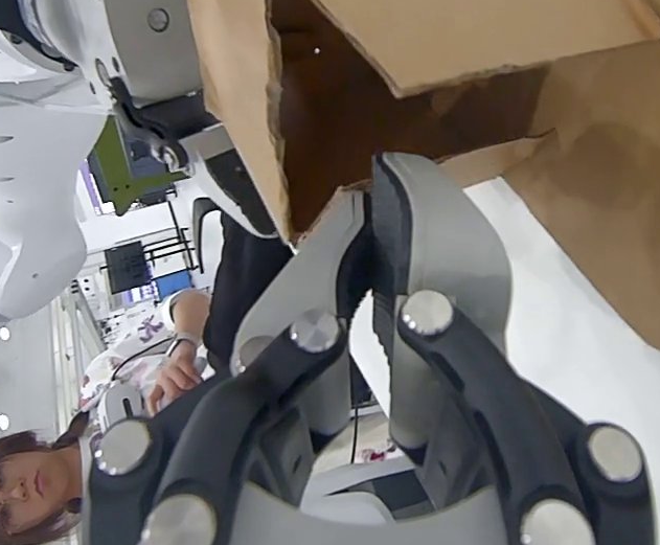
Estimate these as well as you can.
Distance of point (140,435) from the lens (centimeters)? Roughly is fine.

8 cm

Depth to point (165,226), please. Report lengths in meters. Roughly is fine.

5.78 m

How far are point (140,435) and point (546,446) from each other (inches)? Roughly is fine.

2 in

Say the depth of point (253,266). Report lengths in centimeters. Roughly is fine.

73 cm

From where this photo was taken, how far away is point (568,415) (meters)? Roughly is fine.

0.07 m

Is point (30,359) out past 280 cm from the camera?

Yes

